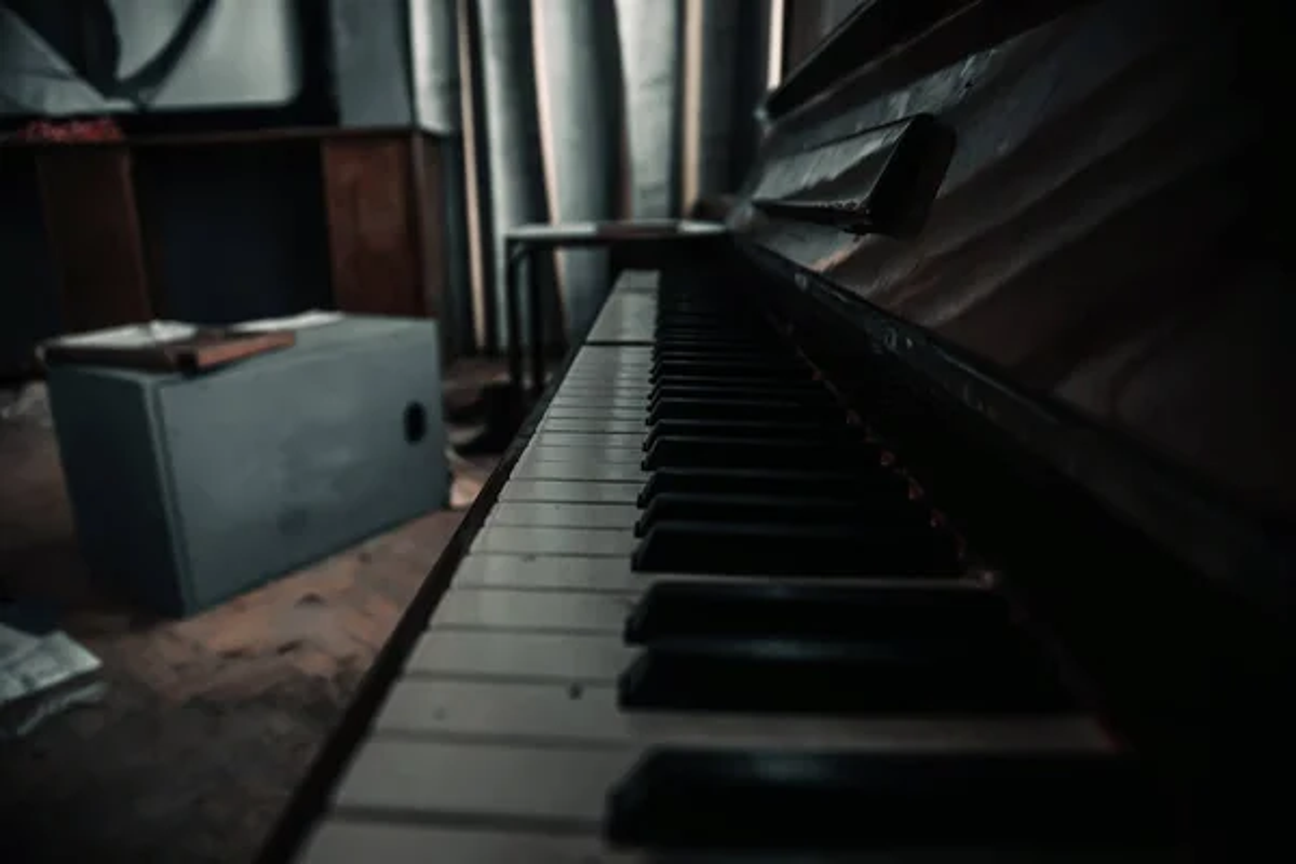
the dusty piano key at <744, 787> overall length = 14.8cm.
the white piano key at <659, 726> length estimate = 14.2cm.
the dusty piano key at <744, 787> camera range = 21.3cm.
